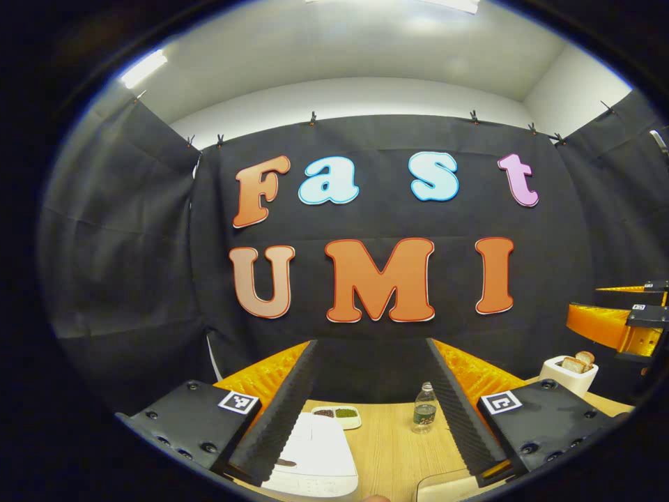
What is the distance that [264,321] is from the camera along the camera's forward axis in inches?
32.81

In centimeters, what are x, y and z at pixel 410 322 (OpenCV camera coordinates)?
(23.5, 26.1, 64.7)

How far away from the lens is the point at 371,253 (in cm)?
70.7

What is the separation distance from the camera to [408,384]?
0.623m

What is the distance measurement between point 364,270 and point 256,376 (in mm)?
624

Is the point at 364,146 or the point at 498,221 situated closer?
the point at 498,221

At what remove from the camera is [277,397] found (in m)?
0.076

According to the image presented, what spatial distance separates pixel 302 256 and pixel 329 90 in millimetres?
1062

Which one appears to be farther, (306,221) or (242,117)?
(242,117)

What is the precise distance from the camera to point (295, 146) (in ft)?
3.013

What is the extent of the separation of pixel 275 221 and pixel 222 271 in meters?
0.394

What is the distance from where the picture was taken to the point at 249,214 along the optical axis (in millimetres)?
913

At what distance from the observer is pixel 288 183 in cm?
87.9

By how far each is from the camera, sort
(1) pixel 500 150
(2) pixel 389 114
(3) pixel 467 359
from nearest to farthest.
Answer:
(3) pixel 467 359 < (1) pixel 500 150 < (2) pixel 389 114

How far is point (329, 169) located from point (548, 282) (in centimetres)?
93.5

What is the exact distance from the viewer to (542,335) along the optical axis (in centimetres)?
42.9

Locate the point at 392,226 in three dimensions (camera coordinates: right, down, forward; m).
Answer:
(0.186, -0.089, 0.698)

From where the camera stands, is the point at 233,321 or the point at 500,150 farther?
the point at 233,321

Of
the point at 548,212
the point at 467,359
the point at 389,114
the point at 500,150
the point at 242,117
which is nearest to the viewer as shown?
the point at 467,359

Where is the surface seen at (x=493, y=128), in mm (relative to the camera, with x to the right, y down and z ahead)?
(640, -604, 629)

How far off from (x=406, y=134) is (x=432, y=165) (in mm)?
205

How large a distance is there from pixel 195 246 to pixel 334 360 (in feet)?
2.867

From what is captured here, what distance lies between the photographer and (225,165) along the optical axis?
1.028 meters
